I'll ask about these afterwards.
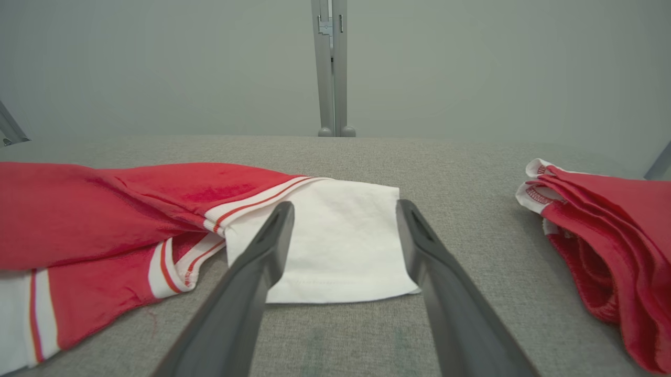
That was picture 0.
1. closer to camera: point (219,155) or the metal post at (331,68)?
Point (219,155)
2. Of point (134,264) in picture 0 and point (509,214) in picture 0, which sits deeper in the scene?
Point (509,214) in picture 0
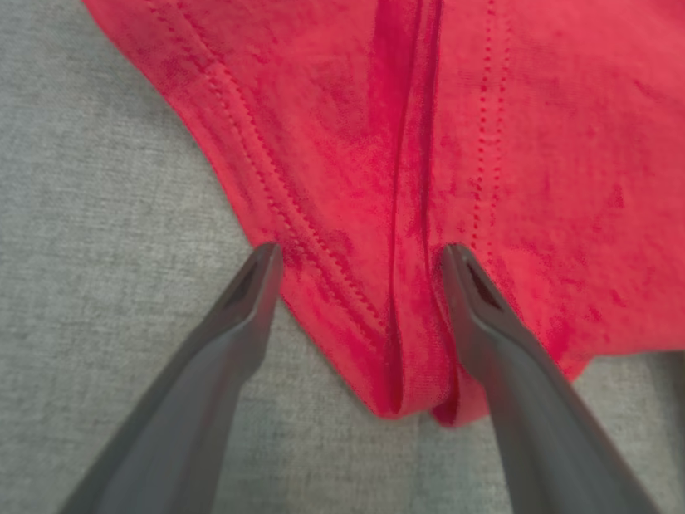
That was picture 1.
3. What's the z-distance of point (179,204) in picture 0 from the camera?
18.0 cm
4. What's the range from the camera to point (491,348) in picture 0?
5.5 cm
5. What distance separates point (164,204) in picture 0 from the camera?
17.9 cm
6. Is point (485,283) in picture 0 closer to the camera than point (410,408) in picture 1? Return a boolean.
False
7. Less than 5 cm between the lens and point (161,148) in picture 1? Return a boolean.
False
